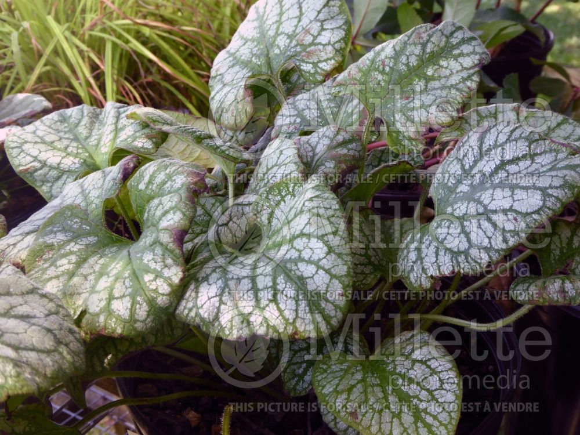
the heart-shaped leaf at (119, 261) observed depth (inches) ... 22.0
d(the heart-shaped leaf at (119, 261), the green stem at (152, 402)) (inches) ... 5.9
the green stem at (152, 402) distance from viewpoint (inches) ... 25.5
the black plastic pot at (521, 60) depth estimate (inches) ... 46.7
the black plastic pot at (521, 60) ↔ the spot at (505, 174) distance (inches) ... 27.6
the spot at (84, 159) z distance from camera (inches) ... 27.8
